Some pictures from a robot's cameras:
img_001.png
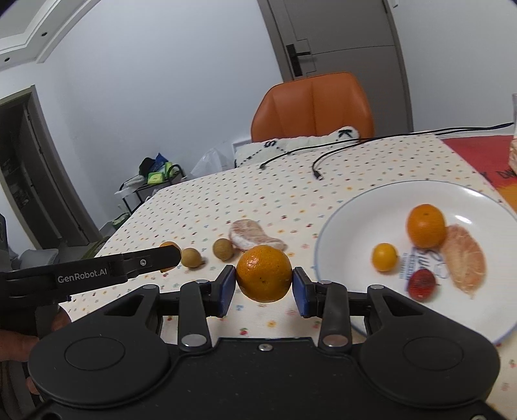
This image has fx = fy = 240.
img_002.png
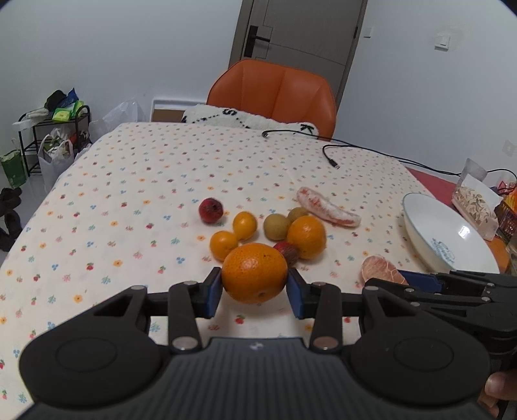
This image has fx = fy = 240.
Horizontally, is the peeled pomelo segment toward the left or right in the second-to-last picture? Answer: right
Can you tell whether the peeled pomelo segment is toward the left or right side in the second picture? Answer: right
